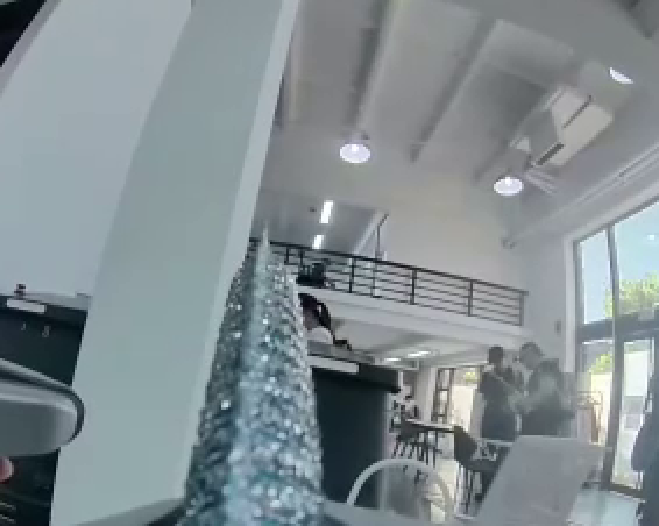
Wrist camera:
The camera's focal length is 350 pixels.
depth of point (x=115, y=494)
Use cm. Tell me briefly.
From the viewpoint of this photo, point (x=115, y=494) is 40 cm away.

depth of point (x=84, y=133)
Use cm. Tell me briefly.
From the viewpoint of this photo, point (x=84, y=133) is 146 cm away.

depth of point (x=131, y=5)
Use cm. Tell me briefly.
From the viewpoint of this photo, point (x=131, y=5) is 164 cm away.

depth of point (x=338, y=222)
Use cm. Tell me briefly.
From the viewpoint of this photo, point (x=338, y=222) is 715 cm away.

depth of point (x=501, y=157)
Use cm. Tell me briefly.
From the viewpoint of this photo, point (x=501, y=157) is 650 cm away.

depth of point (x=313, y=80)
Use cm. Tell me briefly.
From the viewpoint of this photo, point (x=313, y=80) is 622 cm away.

